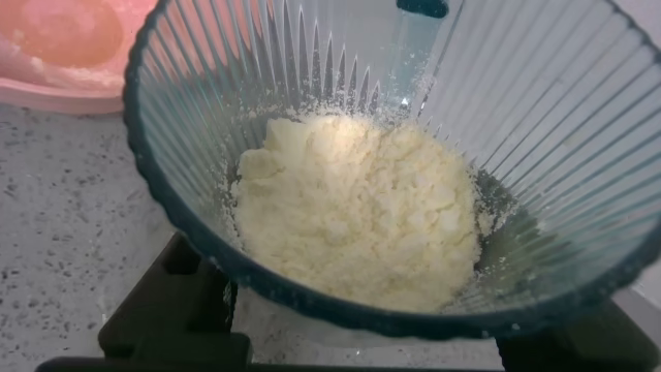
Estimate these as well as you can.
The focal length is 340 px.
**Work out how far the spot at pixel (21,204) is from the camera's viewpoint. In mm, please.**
157 mm

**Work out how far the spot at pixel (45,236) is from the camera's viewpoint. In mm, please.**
160 mm

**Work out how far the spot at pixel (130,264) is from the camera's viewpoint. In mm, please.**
178 mm

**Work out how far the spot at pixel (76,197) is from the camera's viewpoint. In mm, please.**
170 mm

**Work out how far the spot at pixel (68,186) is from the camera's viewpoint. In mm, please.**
169 mm

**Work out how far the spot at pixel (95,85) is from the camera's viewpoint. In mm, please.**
169 mm

